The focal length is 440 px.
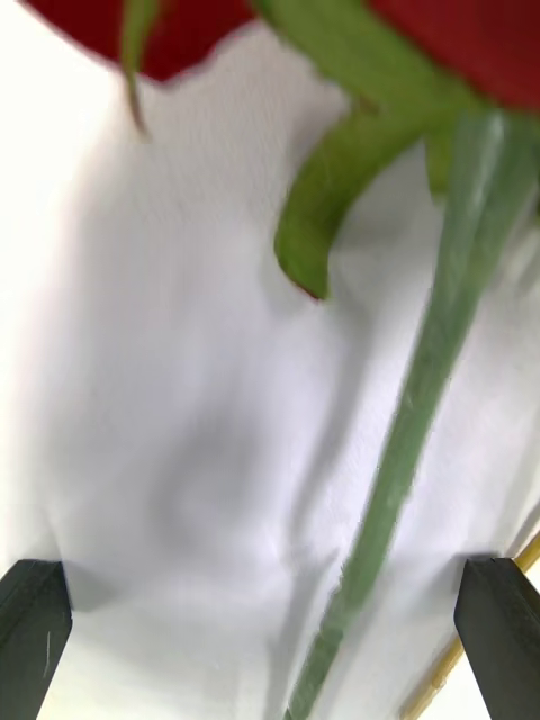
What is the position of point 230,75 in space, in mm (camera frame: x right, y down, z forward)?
(-6, -44, 68)

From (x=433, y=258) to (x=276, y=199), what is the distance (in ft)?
0.097

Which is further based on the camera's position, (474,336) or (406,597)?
(406,597)

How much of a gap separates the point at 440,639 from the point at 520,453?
59 millimetres

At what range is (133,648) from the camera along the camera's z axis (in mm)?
117

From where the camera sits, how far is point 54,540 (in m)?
0.103

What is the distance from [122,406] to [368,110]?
2.74 inches

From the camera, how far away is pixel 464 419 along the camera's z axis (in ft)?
0.291

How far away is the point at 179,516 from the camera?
10.0 centimetres

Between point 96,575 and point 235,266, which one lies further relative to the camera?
point 96,575

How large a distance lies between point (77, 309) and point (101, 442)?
0.029 metres

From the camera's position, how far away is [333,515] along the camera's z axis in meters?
0.099

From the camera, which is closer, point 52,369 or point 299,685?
point 52,369

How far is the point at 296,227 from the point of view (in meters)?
0.076

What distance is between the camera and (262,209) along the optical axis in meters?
0.076

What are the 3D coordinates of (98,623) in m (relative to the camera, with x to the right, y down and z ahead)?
(-0.044, 0.069, 0.113)

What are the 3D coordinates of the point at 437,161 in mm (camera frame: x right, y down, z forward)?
(28, -33, 72)

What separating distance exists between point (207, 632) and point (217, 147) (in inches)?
4.51

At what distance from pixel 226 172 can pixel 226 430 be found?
0.161 ft

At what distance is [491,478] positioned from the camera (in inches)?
3.71

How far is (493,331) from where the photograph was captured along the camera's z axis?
0.082 metres
